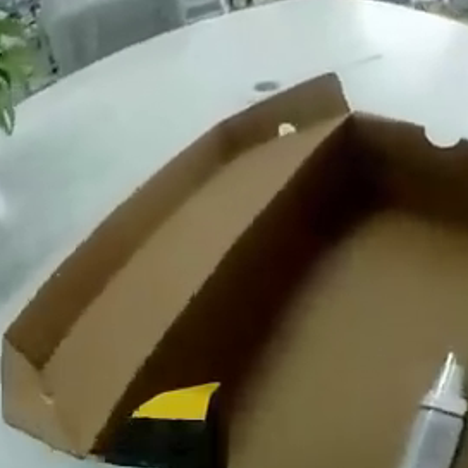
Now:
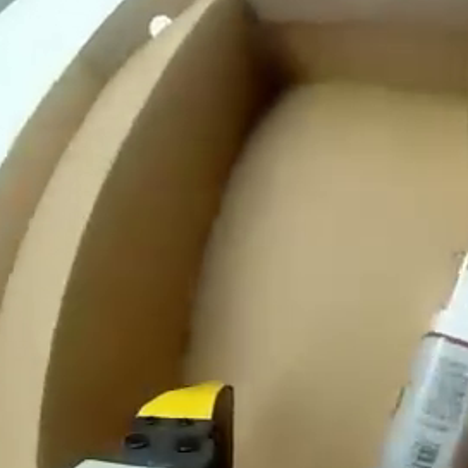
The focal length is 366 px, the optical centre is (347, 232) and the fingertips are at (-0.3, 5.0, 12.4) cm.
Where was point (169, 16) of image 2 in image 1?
[294, 126]
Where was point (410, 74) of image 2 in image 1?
[460, 217]
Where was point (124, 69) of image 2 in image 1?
[253, 152]
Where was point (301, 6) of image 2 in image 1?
[390, 147]
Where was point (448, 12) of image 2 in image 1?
out of view
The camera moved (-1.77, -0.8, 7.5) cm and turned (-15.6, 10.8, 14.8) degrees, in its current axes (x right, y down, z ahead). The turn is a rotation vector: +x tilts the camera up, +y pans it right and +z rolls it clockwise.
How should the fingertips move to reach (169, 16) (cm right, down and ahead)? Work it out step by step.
Match in image 1: (294, 126)
Lens distortion: too large to triangulate
Estimated depth: about 19.2 cm
Right of the camera: about -12.0 cm
Down from the camera: about -14.5 cm
Offset = (right, down, depth) - fingertips = (-12.0, -14.5, 19.2) - (-0.3, 5.0, 12.4) = (-11.7, -19.5, 6.8) cm
Would closing now pinch that exact spot? no
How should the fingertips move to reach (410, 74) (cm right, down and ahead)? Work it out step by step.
Match in image 1: (460, 217)
Lens distortion: noticeable, but triangulation still works here
With the camera's turn undone = (460, 217) rotated by (15.6, -10.8, -14.8) degrees = (372, 96)
Disparity in x = 372 - 410 = -38 px
Pixels from centre = 372 - 347 = 25 px
Depth = (focal length * move right - pixels from centre * move ahead) / disparity = (366 * (-1.77) - 25 * 7.5) / (-38) = (-647.82 - 187.5) / (-38) = -835.32 / (-38) = 22.0 cm
Right of the camera: about 4.1 cm
Down from the camera: about -10.3 cm
Offset = (right, down, depth) - fingertips = (4.1, -10.3, 22.0) - (-0.3, 5.0, 12.4) = (4.4, -15.3, 9.6) cm
Would closing now pinch that exact spot? no
